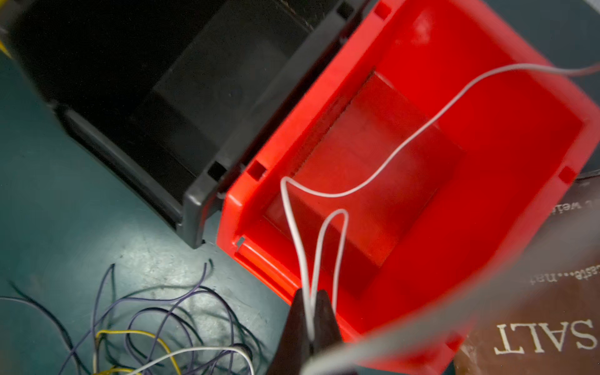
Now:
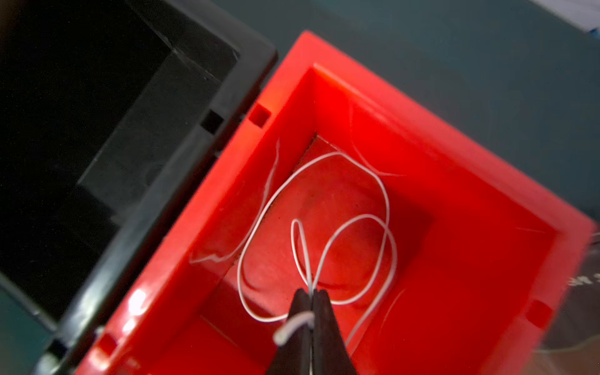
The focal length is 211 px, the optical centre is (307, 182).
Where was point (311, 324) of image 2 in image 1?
on the gripper
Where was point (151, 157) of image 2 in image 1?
[222, 74]
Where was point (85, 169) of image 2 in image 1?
[161, 76]
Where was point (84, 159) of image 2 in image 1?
[163, 66]
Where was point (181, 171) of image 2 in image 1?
[317, 48]
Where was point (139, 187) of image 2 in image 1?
[210, 100]
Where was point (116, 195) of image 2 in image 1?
[189, 104]
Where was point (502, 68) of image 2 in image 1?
[531, 38]
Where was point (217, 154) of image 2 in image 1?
[342, 41]
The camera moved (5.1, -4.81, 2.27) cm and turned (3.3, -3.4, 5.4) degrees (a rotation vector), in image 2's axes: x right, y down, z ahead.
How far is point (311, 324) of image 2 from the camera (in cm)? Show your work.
Match in image 1: it moves with the camera, so can't triangulate
Estimated depth ≈ 7.5 cm
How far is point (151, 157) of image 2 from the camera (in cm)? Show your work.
Match in image 1: (222, 74)
Lens distortion: small, but non-square pixels can throw off triangulation
Estimated depth ≈ 15.7 cm
